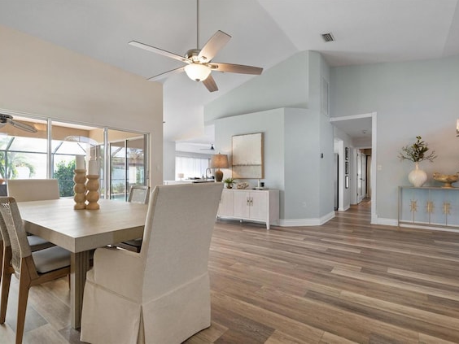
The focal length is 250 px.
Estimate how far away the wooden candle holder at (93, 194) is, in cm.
211.3
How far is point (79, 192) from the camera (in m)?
2.14
